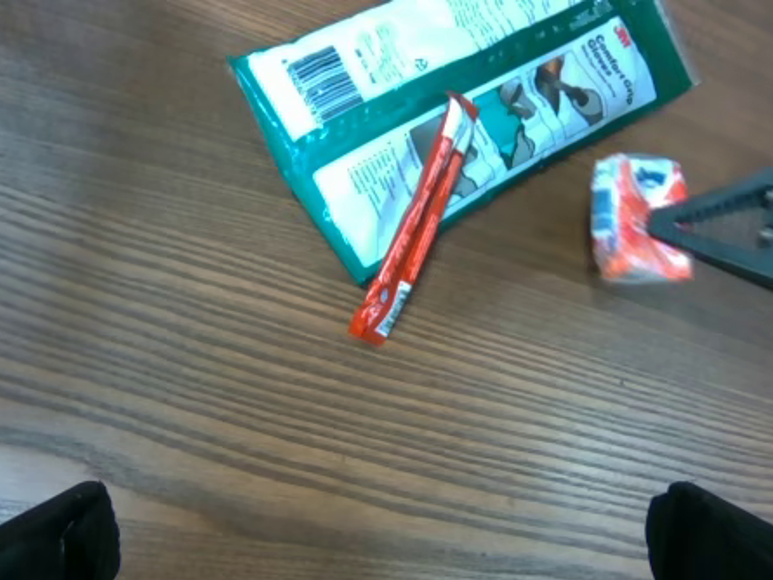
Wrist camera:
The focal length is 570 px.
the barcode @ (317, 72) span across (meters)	0.03
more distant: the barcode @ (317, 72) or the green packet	green packet
